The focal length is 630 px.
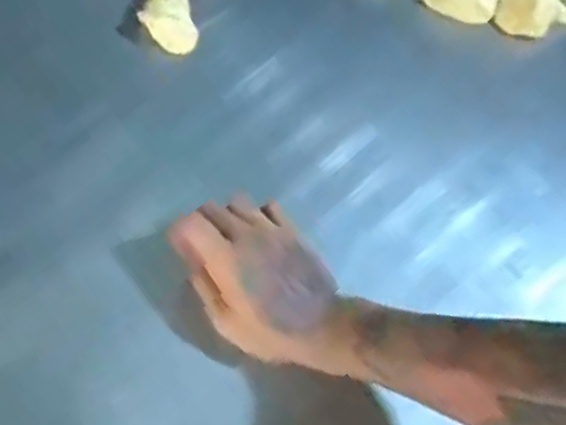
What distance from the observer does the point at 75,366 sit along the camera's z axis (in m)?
0.554

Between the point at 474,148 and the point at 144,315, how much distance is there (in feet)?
1.263

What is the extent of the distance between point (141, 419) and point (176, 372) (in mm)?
53

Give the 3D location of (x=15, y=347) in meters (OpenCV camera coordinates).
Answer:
(-0.235, 0.119, 0.532)

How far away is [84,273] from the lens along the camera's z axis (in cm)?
58.5

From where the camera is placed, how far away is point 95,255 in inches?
23.41

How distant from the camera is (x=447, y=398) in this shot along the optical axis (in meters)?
0.395

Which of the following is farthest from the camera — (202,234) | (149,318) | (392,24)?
(392,24)

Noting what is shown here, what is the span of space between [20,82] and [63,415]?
315mm

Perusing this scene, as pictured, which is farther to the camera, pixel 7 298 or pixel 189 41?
pixel 189 41

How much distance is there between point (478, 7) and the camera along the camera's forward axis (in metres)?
0.659

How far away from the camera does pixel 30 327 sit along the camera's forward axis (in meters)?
0.546

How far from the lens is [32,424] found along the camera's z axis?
20.17 inches

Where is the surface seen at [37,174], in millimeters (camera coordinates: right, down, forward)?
(-237, -37, 584)

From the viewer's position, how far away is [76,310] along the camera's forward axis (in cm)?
57.2

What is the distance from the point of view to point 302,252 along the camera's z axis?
491 mm

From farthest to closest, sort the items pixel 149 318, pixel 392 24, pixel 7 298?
pixel 392 24, pixel 149 318, pixel 7 298

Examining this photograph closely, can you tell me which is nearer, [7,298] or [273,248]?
[273,248]

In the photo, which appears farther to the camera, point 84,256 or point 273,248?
point 84,256

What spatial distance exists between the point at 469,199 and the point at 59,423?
475 millimetres

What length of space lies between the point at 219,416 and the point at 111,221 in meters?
0.211

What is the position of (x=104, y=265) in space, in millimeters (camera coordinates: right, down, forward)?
(-173, 52, 595)

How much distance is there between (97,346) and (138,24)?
0.315m
